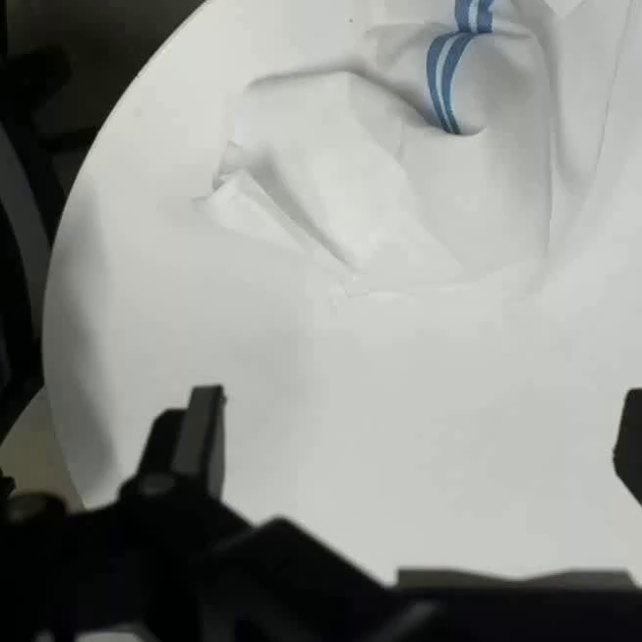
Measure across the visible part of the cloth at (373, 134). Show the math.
True size ~ 26.3 cm
Endpoints: (231, 134), (603, 134)
Size in the image = 603 - 231 = 372 px
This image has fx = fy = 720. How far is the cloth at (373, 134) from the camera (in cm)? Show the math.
Distance from the camera = focal length * true size / size in the image = 720 * 26.3 / 372 = 50.9 cm
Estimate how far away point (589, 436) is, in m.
0.629
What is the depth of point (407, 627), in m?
0.079
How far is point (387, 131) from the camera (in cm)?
49.6
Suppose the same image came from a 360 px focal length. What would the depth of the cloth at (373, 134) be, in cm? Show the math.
Distance from the camera = focal length * true size / size in the image = 360 * 26.3 / 372 = 25.5 cm
